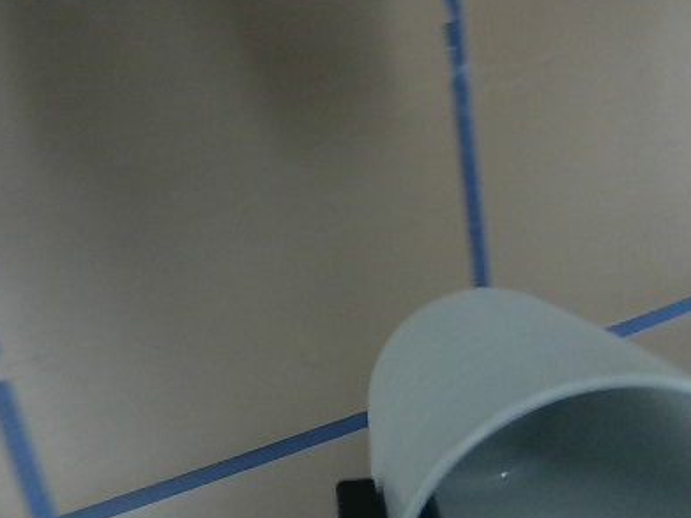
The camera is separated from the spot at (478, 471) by 23.9 centimeters.
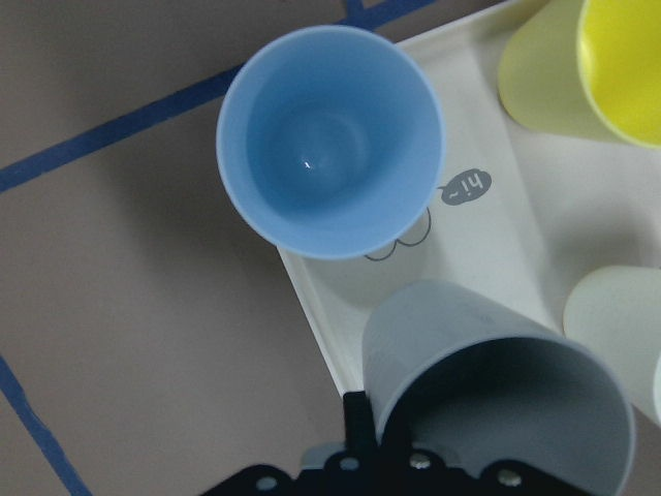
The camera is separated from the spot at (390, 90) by 17.2 centimeters.
